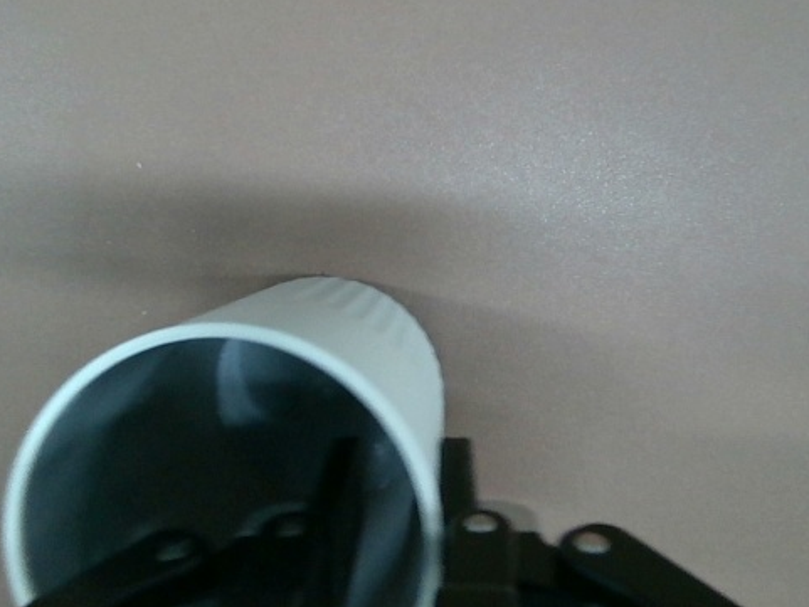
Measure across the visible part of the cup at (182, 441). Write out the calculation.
Actual size ≈ 7.8 cm
Edges: (32, 426), (437, 467)
Apparent size = √((437 - 32)² + (467 - 426)²) = 407 px
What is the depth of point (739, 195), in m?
0.209
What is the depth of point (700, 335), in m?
0.212
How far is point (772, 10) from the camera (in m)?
0.206
